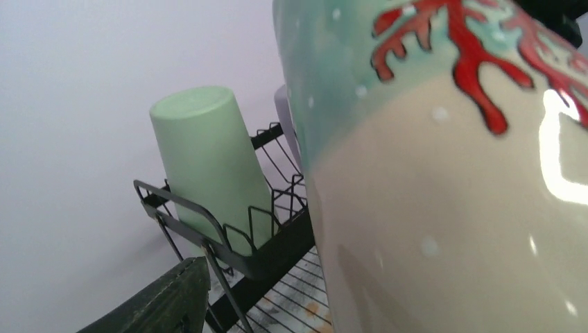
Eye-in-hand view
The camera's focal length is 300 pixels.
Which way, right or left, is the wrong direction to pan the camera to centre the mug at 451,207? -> left
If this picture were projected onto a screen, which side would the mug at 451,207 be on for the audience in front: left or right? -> right
